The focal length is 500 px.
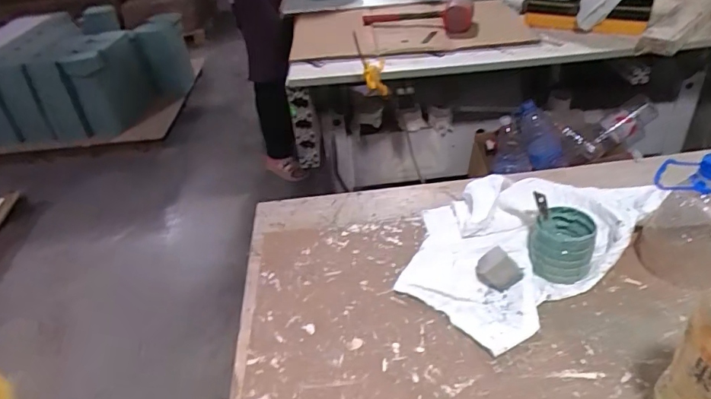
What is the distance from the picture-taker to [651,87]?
1.51 metres

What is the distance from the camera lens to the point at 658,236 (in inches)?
22.72

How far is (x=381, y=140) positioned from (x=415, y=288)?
3.887ft

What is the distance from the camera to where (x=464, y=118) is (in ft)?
5.44

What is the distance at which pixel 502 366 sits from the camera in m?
0.48

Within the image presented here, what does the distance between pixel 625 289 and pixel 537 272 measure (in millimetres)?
96

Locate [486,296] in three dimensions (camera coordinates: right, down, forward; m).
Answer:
(0.144, 0.106, 0.543)

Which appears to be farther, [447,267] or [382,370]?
[447,267]

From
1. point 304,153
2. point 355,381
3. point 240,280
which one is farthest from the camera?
point 240,280

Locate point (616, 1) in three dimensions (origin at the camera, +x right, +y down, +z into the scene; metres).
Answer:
(0.625, -0.474, 1.146)

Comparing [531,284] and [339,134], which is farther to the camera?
[339,134]

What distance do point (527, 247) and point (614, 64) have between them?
3.447ft

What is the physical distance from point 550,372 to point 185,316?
1.76m

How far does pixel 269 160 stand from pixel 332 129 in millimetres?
1175

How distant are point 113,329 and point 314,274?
1712 mm

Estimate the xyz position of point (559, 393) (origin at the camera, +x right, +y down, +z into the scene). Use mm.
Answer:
(187, 177, 453)

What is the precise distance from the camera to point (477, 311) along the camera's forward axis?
533 mm

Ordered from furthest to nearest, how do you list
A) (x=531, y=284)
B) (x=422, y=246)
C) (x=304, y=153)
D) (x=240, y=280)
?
1. (x=240, y=280)
2. (x=304, y=153)
3. (x=422, y=246)
4. (x=531, y=284)

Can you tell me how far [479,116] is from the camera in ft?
5.40

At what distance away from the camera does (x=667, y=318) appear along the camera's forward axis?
0.50m

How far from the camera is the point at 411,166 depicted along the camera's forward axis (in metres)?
1.76

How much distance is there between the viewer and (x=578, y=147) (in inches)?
60.44
